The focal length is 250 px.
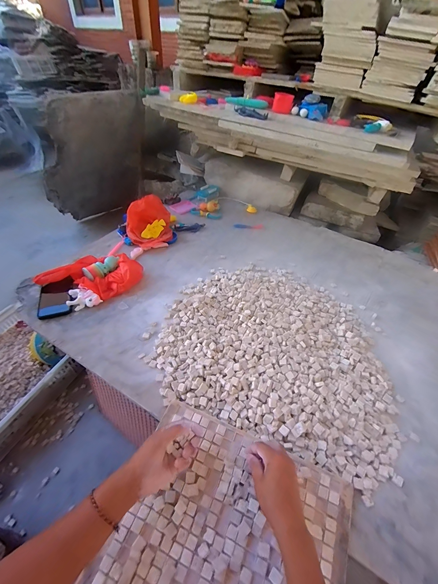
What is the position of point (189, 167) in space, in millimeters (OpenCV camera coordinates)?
(-144, -617, 1242)

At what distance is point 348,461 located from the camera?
44.4cm

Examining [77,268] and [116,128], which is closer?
[77,268]

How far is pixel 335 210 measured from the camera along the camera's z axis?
45.38 inches

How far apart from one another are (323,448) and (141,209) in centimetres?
87.9

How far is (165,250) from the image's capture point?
0.934 m

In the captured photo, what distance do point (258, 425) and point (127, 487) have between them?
0.802 feet

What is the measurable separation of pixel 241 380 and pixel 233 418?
0.247 ft

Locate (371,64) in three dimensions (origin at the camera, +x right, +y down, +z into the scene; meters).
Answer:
(0.455, -0.680, 0.749)

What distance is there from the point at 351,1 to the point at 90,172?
1346 millimetres

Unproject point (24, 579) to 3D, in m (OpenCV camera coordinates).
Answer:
(-0.216, 0.319, 0.278)

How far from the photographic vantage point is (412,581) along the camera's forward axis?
1.156 ft

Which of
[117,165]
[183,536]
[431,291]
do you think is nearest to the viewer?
[183,536]

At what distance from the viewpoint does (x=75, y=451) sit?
0.871m

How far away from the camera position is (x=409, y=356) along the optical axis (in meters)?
0.651

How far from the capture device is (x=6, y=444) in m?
0.841

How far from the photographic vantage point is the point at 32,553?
291 mm

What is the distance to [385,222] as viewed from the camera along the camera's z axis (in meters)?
1.223

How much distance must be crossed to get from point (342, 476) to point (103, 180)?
1814 mm

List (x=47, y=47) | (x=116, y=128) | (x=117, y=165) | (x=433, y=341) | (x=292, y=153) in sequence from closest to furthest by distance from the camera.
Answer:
(x=433, y=341) → (x=292, y=153) → (x=116, y=128) → (x=117, y=165) → (x=47, y=47)

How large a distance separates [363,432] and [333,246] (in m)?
0.711

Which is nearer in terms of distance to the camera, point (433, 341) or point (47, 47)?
point (433, 341)

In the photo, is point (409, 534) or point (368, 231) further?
point (368, 231)
